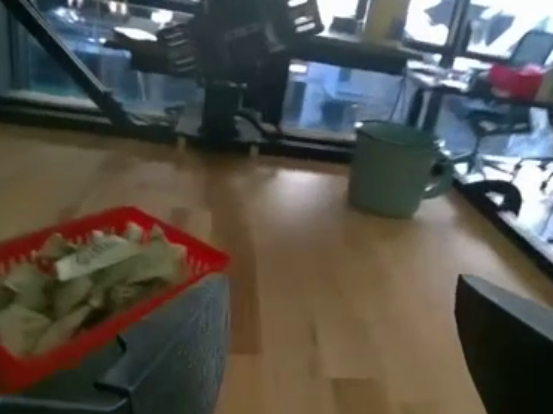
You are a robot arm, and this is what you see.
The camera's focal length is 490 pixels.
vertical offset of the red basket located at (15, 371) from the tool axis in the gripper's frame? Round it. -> down: 4in
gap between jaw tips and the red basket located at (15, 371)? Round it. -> 8in
